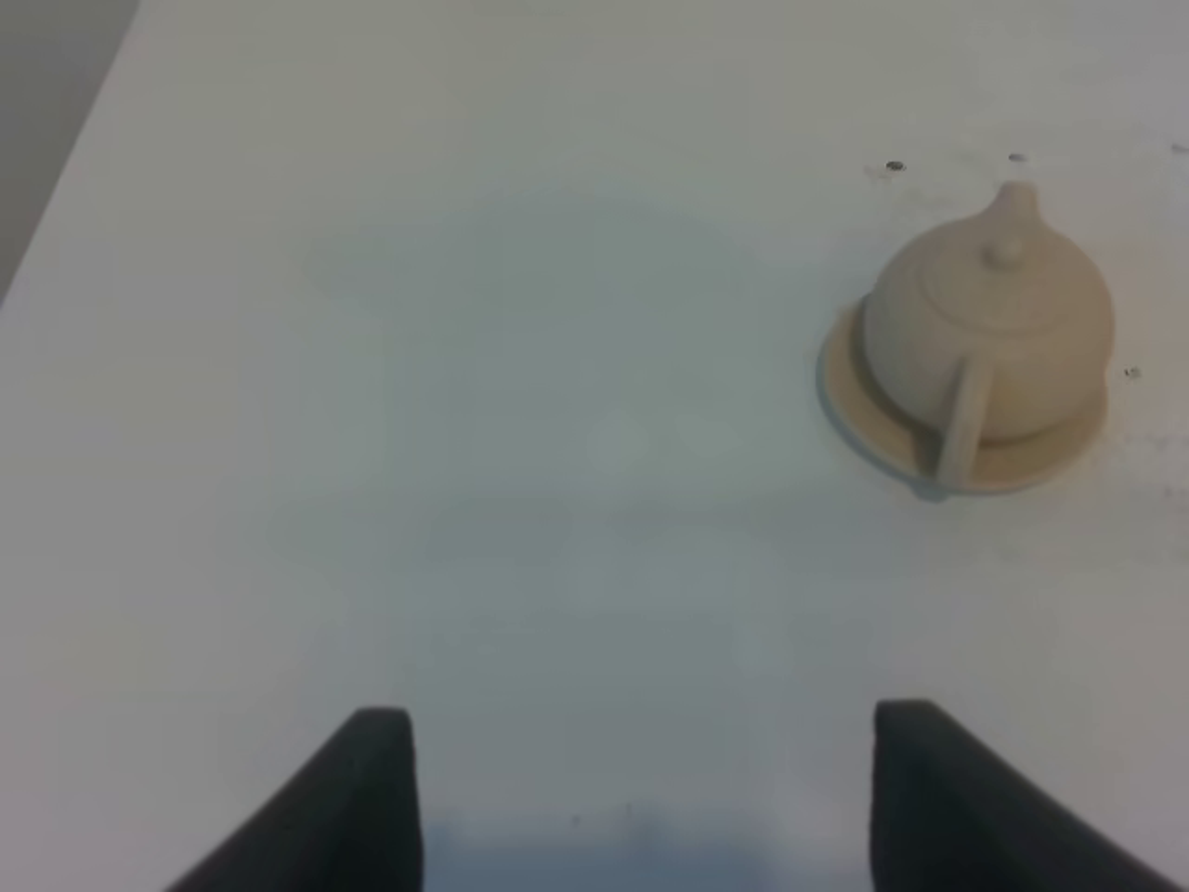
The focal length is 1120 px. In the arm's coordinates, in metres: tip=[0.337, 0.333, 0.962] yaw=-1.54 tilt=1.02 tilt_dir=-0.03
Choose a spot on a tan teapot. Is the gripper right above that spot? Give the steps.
Tan teapot: pixel (985, 335)
Spot straight below the gripper: below the image
Gap right in the image ≈ 0.147 m
Gap up in the image ≈ 0.213 m
Image right, in the arm's axes = (cos(yaw), sin(yaw)) = (cos(-1.54), sin(-1.54)) = (0.031, -1.000)
Image up, in the arm's axes = (-sin(yaw), cos(yaw)) = (1.000, 0.031)
Move = gap right × image right + gap up × image up = 0.147 × (0.031, -1.000) + 0.213 × (1.000, 0.031) = (0.218, -0.140) m
Target = tip + move = (0.337, 0.333) + (0.218, -0.140) = (0.555, 0.193) m
Distance to move = √(0.218² + (-0.140)²) = 0.259 m
Lined up (within 0.02 m)? 0.259 ≥ 0.02, so no
